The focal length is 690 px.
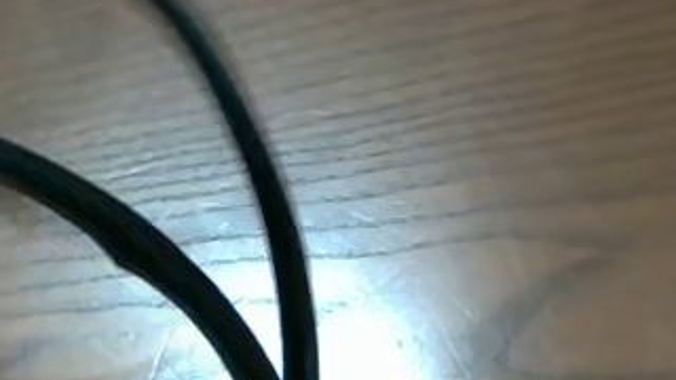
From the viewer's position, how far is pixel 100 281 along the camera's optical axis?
0.725 ft

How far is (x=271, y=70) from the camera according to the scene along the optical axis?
0.203m

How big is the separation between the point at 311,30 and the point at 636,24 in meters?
0.091

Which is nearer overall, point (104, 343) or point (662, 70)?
point (662, 70)

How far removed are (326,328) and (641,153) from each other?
0.112m

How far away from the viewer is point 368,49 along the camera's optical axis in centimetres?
20.2

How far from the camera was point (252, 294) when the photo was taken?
0.224m

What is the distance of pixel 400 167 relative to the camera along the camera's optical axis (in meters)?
0.213

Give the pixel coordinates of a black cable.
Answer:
(140, 256)

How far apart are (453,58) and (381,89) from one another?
0.022 meters

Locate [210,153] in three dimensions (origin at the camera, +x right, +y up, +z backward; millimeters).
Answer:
(-40, 11, -209)

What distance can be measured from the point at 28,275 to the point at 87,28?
0.085 m

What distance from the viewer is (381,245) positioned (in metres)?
0.221

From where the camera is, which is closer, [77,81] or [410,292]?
[77,81]

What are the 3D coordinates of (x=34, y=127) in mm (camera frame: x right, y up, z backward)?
(-93, 19, -205)

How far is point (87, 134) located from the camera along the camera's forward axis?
0.206m

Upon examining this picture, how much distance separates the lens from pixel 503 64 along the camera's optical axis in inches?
8.06
